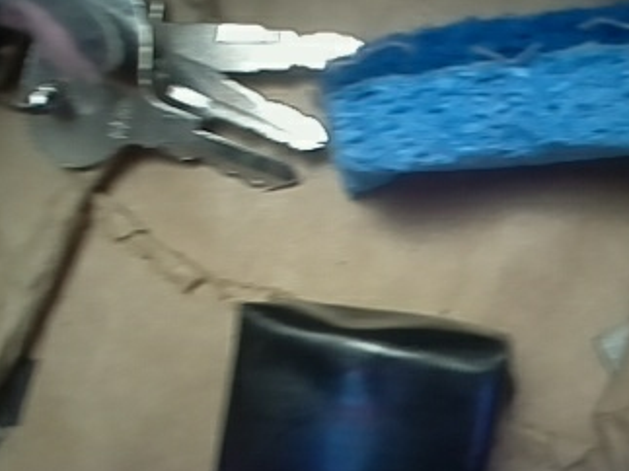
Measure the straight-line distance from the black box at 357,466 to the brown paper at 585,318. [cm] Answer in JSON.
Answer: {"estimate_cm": 4.8}
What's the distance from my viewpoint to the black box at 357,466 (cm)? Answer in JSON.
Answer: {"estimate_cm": 8.9}
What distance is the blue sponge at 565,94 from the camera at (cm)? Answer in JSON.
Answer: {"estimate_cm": 8.7}
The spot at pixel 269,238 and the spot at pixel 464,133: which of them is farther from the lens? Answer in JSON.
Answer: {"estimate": "spot at pixel 269,238"}
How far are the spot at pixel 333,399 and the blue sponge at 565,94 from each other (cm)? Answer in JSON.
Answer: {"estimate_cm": 5.4}
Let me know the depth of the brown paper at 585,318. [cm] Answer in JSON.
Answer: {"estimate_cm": 10.6}
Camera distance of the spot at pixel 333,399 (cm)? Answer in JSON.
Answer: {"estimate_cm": 9.2}
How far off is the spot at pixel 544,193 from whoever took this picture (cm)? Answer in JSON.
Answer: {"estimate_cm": 11.1}
